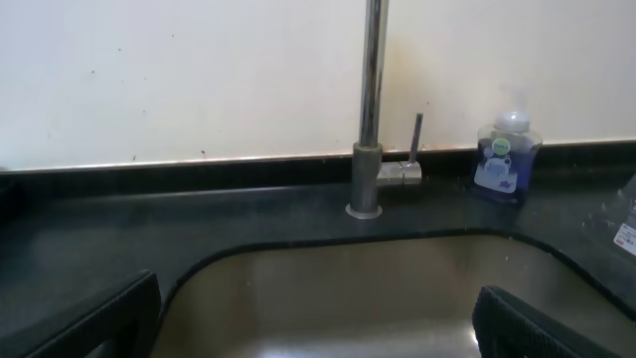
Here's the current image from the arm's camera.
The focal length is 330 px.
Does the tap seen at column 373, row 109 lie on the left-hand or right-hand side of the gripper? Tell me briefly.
Right, as far as I can tell.

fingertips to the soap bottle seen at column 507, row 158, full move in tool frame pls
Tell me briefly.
It's 240 millimetres right, 95 millimetres down and 317 millimetres forward.

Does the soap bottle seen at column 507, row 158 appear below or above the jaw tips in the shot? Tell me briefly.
The soap bottle seen at column 507, row 158 appears above the jaw tips in the shot.

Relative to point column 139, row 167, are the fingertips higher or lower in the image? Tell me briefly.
In the image, the fingertips appear lower than point column 139, row 167.

